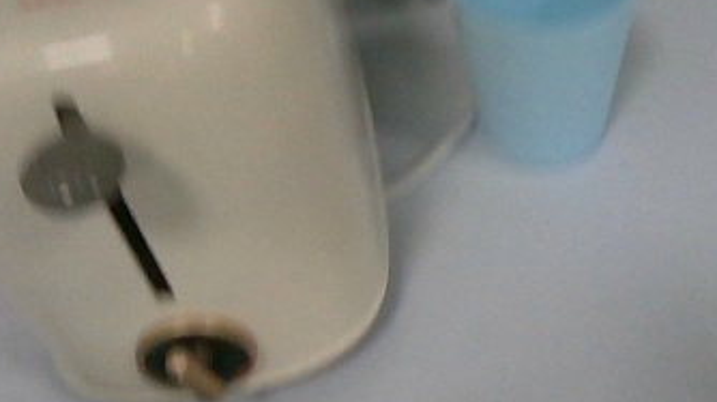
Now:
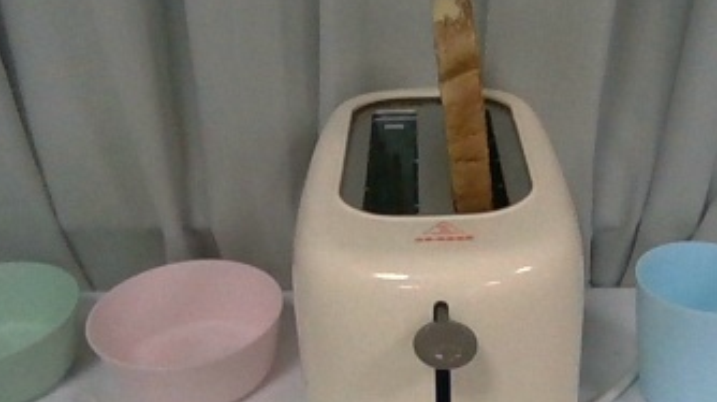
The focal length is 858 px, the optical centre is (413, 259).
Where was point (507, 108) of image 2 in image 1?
out of view
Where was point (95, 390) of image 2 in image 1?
out of view
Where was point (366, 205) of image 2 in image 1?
out of view
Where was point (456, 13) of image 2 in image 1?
out of view
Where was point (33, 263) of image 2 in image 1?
out of view
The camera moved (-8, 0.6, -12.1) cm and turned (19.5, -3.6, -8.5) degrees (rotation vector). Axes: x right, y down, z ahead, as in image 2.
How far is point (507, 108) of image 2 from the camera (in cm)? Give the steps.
In image 1: out of view, so can't triangulate
Depth by eye ≈ 48.7 cm
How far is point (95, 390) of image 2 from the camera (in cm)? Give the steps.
In image 1: out of view, so can't triangulate
Depth by eye ≈ 53.2 cm
